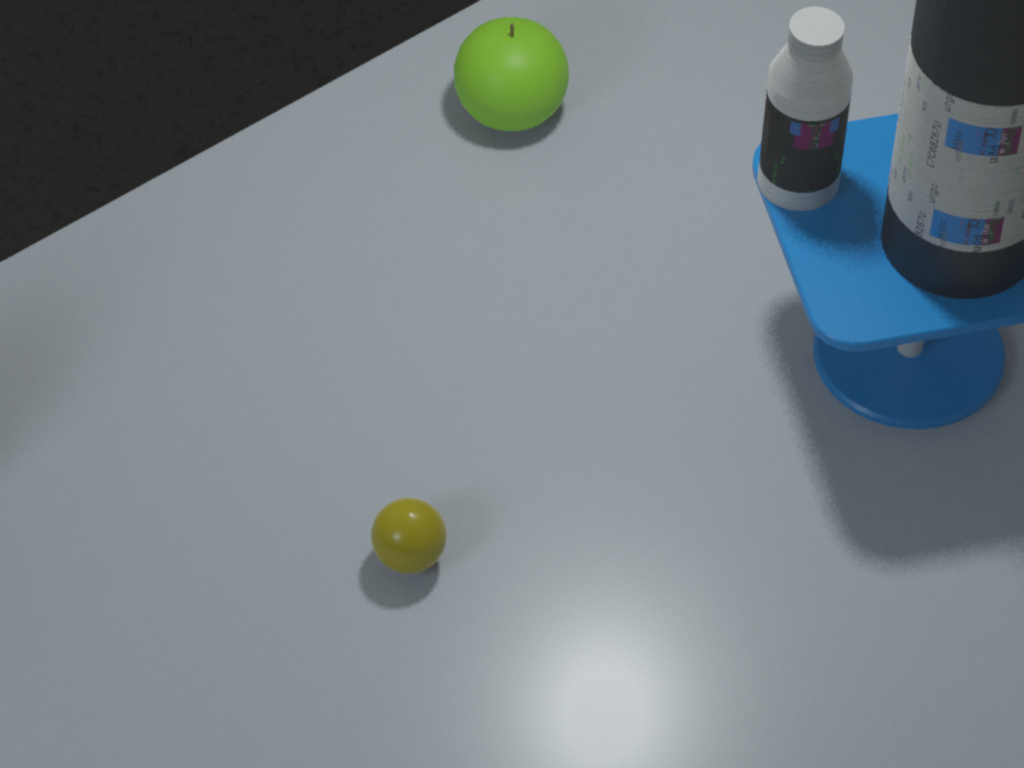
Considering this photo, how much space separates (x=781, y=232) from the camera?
6.078 feet

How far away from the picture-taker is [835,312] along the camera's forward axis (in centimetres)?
181.6

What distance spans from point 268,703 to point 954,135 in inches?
19.08

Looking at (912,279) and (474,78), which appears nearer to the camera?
(912,279)

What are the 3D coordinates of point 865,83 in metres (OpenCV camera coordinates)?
(0.228, -0.193, 2.103)

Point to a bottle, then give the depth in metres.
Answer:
(806, 113), 1.801 metres

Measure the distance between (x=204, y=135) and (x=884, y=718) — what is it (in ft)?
5.39

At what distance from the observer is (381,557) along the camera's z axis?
1.84m

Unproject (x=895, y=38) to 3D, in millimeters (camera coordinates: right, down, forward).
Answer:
(250, -225, 2129)

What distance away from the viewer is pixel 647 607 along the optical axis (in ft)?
6.04

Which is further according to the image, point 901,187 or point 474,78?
point 474,78

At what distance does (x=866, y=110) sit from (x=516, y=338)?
0.967 feet

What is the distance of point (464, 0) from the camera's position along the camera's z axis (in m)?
3.42

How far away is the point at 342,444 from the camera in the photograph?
1.91 m

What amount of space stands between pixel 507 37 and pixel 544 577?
0.37m

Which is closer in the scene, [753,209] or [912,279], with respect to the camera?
[912,279]

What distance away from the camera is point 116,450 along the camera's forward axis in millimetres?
1908

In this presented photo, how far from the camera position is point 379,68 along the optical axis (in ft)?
6.91
